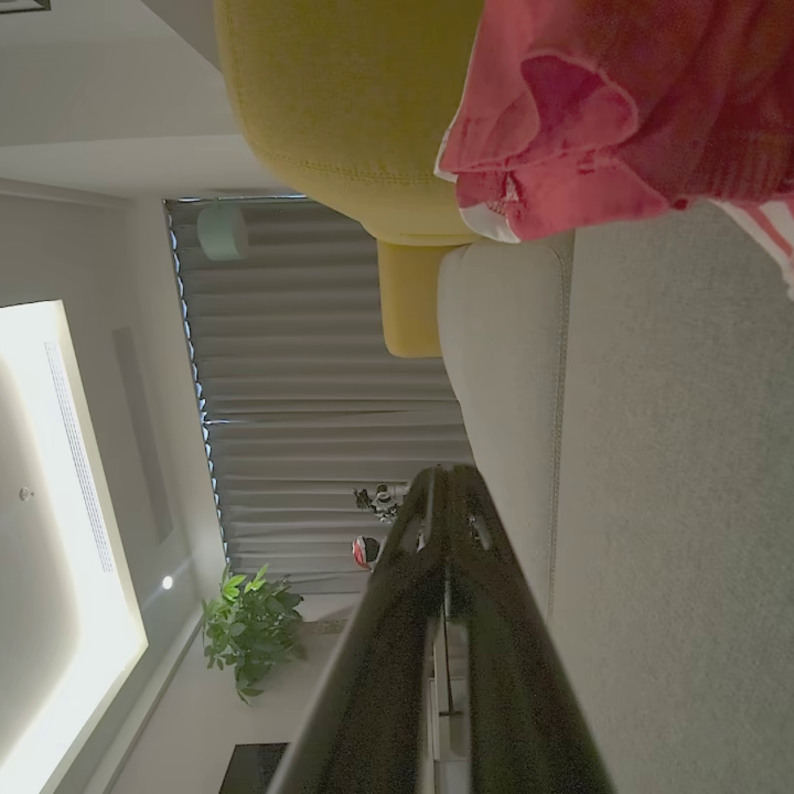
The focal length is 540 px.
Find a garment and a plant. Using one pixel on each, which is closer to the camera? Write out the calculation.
Garment: at (650, 103), depth ≈ 10.6 cm
Plant: at (253, 619), depth ≈ 354.1 cm
Depths: 10.6 < 354.1
Answer: garment
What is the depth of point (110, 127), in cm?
165.1
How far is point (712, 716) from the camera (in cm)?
21.4
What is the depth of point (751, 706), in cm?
18.9
